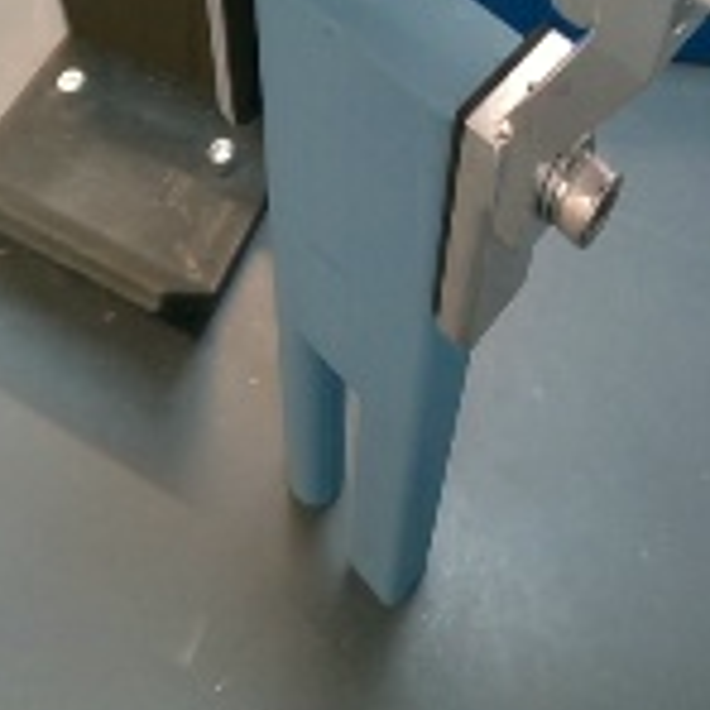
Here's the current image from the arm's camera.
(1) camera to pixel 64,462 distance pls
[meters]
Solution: around 0.252 meters
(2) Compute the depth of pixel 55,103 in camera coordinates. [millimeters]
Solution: around 315 millimeters
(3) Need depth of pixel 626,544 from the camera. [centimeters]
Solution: around 24.5 centimeters
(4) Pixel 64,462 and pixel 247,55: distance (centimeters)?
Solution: around 14.9 centimeters
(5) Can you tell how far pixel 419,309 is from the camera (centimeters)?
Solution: around 14.6 centimeters
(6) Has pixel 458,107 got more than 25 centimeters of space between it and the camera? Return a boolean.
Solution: false
